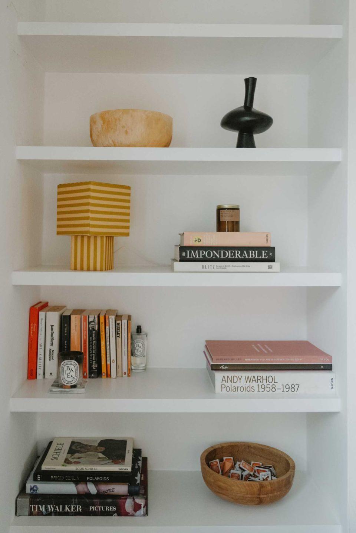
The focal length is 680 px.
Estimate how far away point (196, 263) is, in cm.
190.8
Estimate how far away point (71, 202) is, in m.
1.940
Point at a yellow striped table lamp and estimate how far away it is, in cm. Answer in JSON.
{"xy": [92, 220], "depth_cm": 190.3}
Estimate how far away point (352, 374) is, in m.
1.851
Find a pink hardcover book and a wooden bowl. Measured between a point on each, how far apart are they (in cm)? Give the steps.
Pink hardcover book: at (265, 351), depth: about 200.3 cm
Wooden bowl: at (248, 487), depth: about 186.6 cm
Gap across the image: about 36.1 cm
Depth gap = 200.3 - 186.6 = 13.7 cm
Straight-line distance = sqrt(gap across the image^2 + depth gap^2) = sqrt(36.1^2 + 13.7^2) = 38.6 cm
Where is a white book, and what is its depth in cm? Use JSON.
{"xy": [273, 382], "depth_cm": 192.7}
